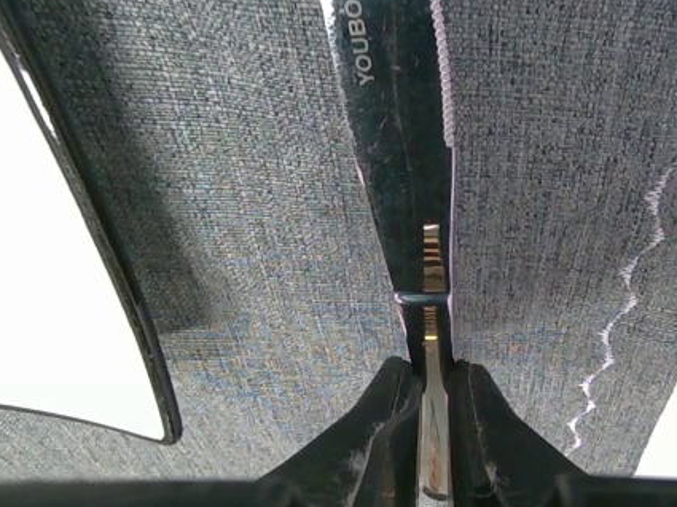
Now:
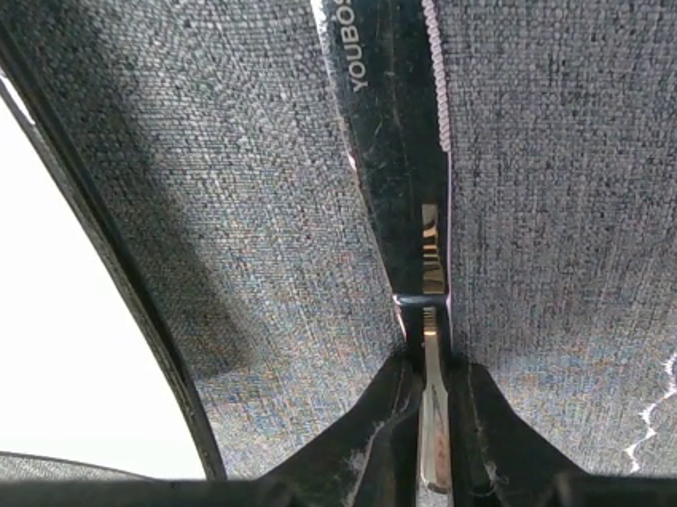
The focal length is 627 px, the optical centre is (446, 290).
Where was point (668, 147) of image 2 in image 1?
[596, 118]
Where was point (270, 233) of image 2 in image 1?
[233, 186]
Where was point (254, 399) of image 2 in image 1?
[213, 357]
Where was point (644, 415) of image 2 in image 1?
[584, 386]
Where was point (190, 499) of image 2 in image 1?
on the gripper
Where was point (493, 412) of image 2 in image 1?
on the gripper
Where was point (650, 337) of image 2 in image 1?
[587, 305]
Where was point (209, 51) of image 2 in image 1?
out of view
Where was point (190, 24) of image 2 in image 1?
out of view
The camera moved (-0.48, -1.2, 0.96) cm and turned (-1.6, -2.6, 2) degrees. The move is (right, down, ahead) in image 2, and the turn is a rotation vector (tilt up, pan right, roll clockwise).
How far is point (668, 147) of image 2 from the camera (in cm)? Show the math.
Same point in image 1: (596, 118)
Lens distortion: small
With the camera's turn undone = (596, 118) rotated by (1.6, 2.6, -2) degrees = (621, 91)
Parallax in y = 91 - 147 = -56 px
Pixels from centre = 91 - 290 = -199 px
Depth = (focal length * move down - pixels from centre * move ahead) / parallax = (627 * (-1.2) - (-199) * 0.96) / (-56) = (-752.4 - (-191.04)) / (-56) = -561.36 / (-56) = 10.0 cm
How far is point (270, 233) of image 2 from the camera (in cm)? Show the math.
Same point in image 1: (233, 186)
Lens distortion: small
With the camera's turn undone = (233, 186) rotated by (1.6, 2.6, -2) degrees = (260, 177)
Parallax in y = 177 - 233 = -56 px
Pixels from centre = 177 - 290 = -113 px
Depth = (focal length * move down - pixels from centre * move ahead) / parallax = (627 * (-1.2) - (-113) * 0.96) / (-56) = (-752.4 - (-108.48)) / (-56) = -643.92 / (-56) = 11.5 cm
